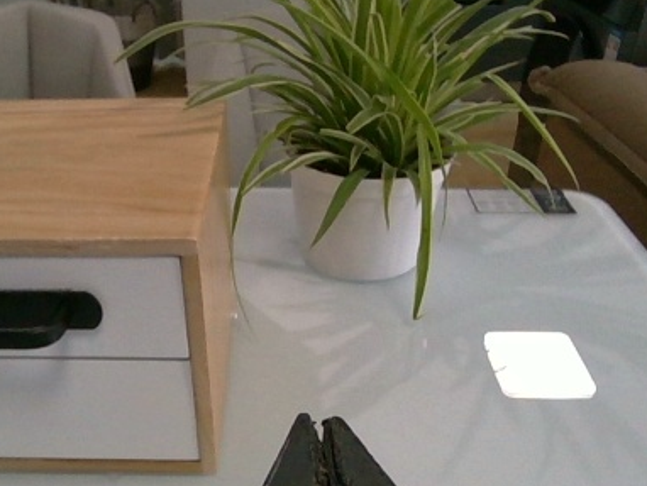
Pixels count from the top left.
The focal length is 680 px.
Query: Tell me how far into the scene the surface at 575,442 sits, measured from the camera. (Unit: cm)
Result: Around 55.7 centimetres
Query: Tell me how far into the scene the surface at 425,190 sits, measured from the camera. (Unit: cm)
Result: Around 62.9 centimetres
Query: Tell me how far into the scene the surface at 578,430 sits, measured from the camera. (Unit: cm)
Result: Around 57.0 centimetres
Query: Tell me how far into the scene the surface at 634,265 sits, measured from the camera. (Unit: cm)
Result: Around 80.6 centimetres
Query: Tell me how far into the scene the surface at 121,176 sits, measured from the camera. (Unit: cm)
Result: Around 46.7 centimetres
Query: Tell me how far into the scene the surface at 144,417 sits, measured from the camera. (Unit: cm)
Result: Around 46.1 centimetres
